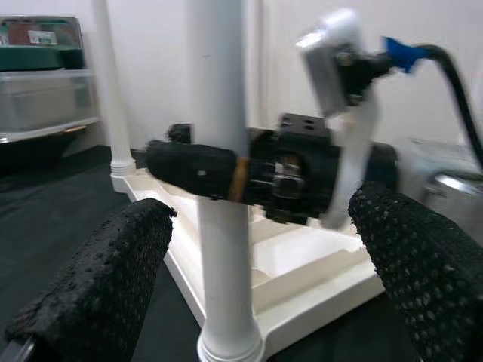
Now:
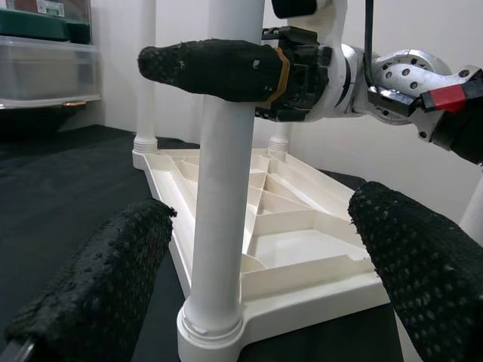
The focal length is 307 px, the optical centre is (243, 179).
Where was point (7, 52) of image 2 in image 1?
[4, 87]
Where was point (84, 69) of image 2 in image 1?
[81, 93]
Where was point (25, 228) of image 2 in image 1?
[38, 261]
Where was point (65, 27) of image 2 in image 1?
[58, 55]
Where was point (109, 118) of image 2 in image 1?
[109, 137]
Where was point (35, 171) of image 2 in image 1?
[42, 201]
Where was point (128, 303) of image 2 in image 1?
on the gripper
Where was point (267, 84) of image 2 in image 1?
moved
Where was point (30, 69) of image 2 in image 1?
[28, 100]
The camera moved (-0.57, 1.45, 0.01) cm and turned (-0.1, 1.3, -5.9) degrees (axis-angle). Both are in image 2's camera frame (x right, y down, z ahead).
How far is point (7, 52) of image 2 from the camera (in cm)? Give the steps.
Match in image 1: (4, 87)
Lens distortion: small
With the camera's turn undone = (4, 87) rotated by (0.1, -1.3, 5.9) degrees = (4, 60)
Shift in y = 60 - 52 = 8 px, too small to triangulate
Depth by eye ≈ 55.8 cm
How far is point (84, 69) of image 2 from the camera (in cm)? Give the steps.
Match in image 1: (81, 93)
Lens distortion: small
With the camera's turn undone = (81, 93) rotated by (0.1, -1.3, 5.9) degrees = (82, 75)
Shift in y = 75 - 69 = 6 px, too small to triangulate
Depth by eye ≈ 71.9 cm
